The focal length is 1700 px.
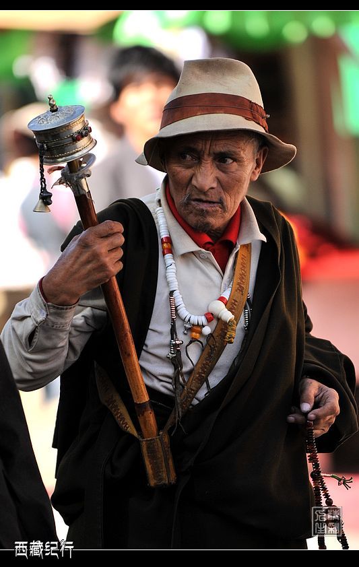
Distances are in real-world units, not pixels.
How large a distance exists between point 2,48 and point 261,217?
19.0 feet

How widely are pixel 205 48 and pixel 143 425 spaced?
658cm

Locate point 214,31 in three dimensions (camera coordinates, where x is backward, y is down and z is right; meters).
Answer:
(-11.24, -1.67, 0.23)

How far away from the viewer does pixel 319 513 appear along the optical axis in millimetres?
5195

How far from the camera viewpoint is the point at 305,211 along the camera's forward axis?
11359 millimetres

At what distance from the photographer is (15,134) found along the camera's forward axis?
1114 cm

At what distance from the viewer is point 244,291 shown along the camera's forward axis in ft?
17.4

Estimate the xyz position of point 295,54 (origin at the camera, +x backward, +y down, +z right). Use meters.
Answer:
(-11.37, -1.53, 0.78)

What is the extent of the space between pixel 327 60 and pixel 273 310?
20.7ft

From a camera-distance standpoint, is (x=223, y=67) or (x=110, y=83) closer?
(x=223, y=67)

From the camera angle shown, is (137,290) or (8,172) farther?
(8,172)

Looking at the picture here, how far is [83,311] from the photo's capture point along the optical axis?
5.13m

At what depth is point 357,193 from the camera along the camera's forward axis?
11.3 metres

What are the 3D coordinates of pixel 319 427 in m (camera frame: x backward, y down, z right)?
(-5.25, 0.45, 0.43)

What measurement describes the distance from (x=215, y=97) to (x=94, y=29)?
611cm

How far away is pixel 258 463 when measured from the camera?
5070 millimetres

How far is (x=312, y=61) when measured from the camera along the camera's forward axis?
1138 cm

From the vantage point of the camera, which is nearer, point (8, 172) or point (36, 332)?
point (36, 332)

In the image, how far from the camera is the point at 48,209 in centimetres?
459

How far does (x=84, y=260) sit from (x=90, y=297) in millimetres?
481

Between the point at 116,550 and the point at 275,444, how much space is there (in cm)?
58
